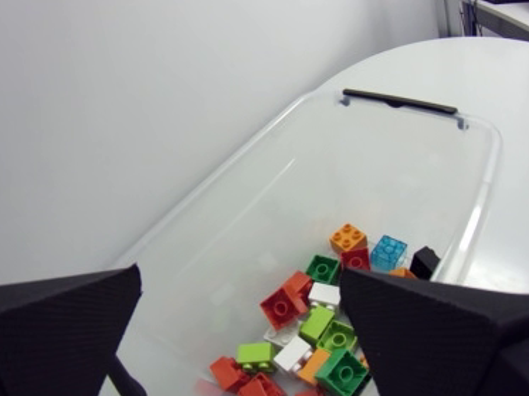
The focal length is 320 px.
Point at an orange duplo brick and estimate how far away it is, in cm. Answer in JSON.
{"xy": [348, 239], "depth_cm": 34.3}
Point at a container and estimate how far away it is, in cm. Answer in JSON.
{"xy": [368, 163], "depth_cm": 29.6}
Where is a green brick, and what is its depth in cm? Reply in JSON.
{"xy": [319, 320], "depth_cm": 27.6}
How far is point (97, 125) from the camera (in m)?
0.415
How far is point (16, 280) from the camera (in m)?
0.380
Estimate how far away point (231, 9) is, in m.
0.498
